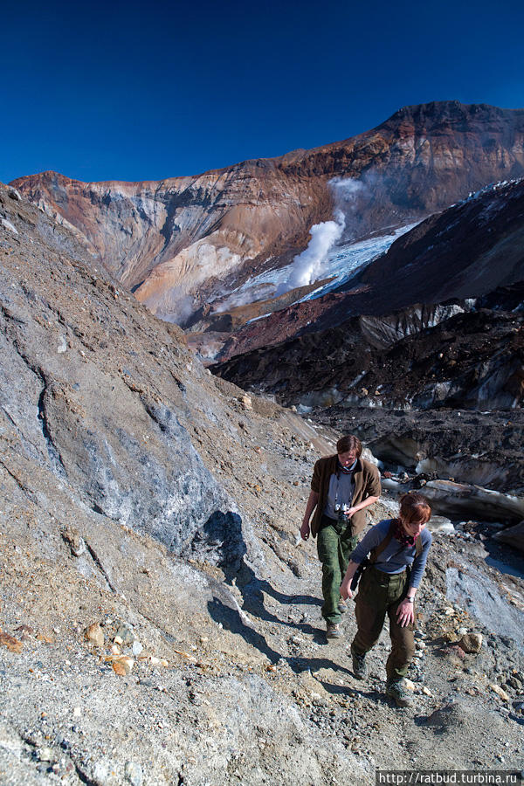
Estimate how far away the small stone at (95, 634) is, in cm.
234.6
